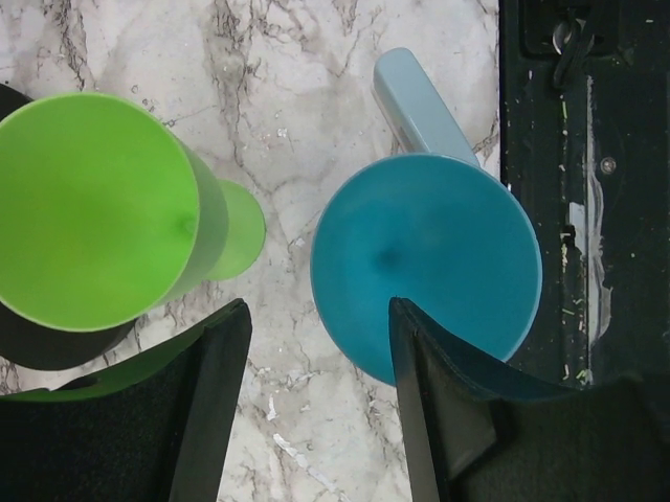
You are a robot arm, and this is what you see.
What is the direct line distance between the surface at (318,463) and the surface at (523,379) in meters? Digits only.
0.276
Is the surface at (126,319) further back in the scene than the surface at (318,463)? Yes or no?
No
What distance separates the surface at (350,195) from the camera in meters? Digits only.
0.150
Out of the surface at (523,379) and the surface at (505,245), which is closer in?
surface at (523,379)
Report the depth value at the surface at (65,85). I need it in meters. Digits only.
0.303
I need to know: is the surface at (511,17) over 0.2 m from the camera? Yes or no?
Yes
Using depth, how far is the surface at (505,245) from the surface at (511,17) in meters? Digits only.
0.241
